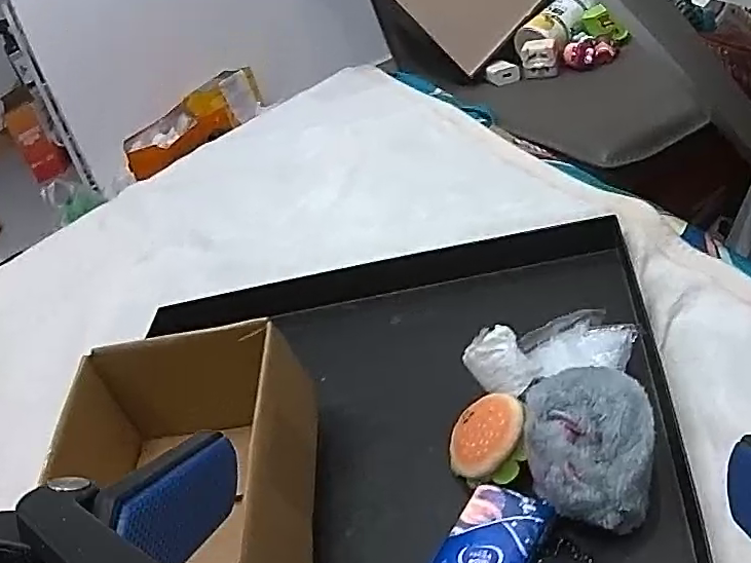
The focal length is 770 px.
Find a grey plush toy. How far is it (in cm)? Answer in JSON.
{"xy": [587, 417], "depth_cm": 40.7}
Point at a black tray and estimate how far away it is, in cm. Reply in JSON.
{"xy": [381, 334], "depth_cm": 59.6}
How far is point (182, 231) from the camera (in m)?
0.82
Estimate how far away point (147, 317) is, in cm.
70.6
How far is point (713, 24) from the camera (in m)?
0.70
